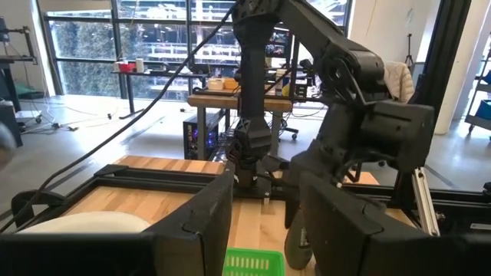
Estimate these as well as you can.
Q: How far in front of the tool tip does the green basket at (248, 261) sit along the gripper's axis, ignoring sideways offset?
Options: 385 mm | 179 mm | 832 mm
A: 179 mm
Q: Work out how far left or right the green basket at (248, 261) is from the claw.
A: Left by 9 mm.
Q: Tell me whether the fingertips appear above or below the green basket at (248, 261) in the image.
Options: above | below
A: above
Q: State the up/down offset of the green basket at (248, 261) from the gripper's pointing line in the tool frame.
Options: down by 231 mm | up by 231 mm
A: down by 231 mm
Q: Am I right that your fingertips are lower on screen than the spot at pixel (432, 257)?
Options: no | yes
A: no
